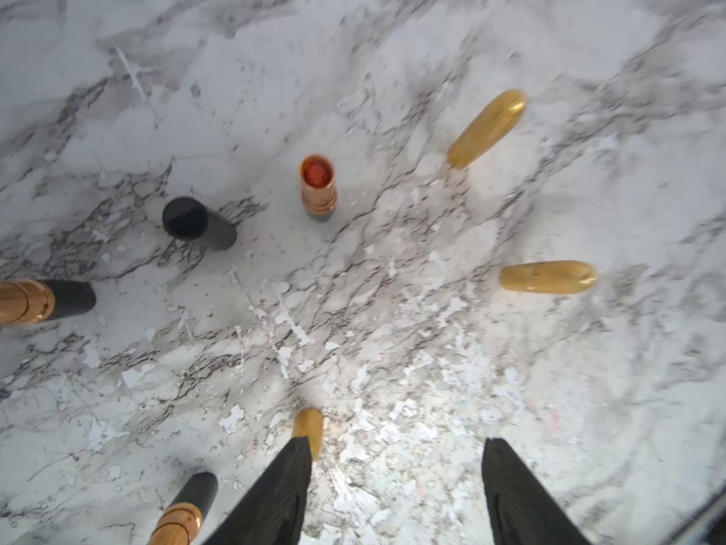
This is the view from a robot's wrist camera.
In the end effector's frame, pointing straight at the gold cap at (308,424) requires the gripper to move down.
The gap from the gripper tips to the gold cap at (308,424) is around 10.9 cm.
